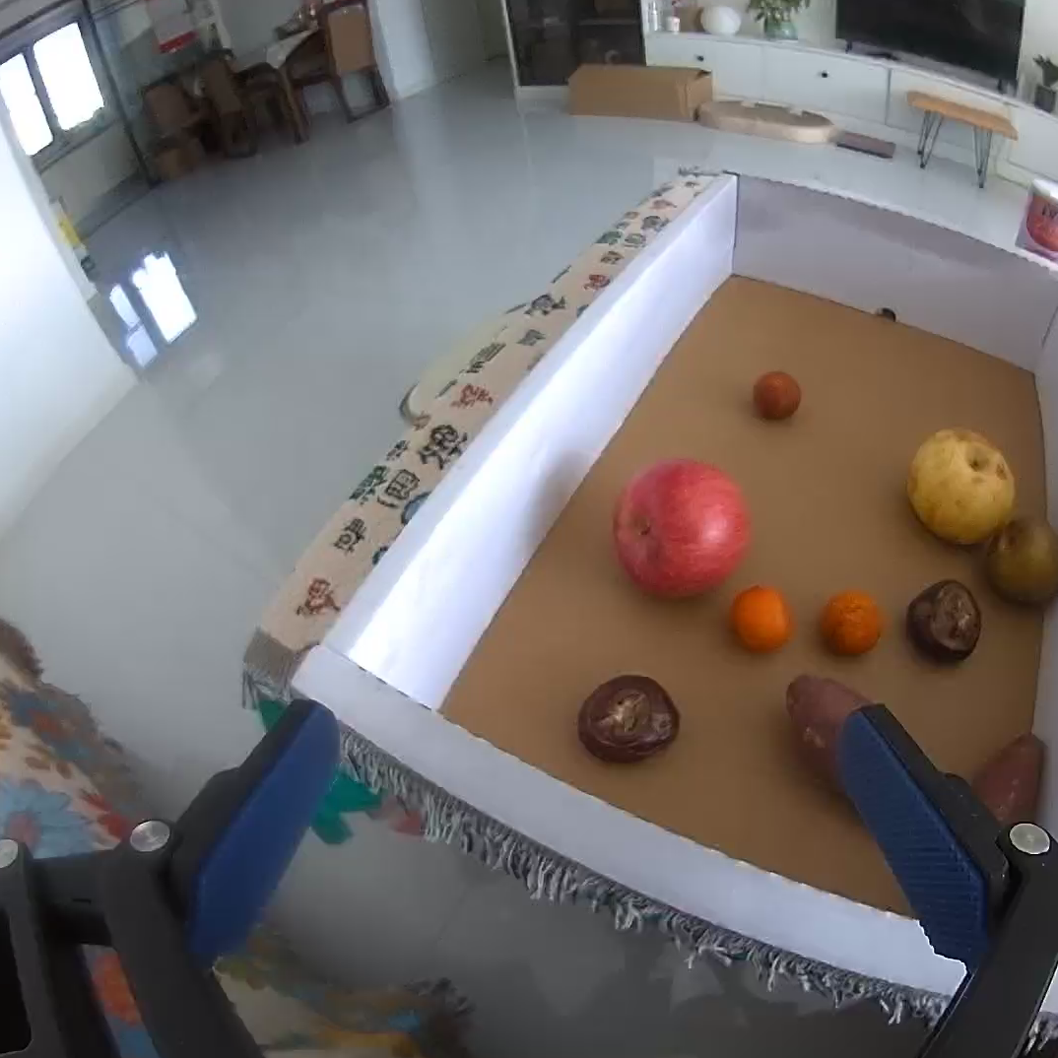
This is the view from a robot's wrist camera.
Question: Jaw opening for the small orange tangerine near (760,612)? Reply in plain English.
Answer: Somewhere near 2.9 centimeters.

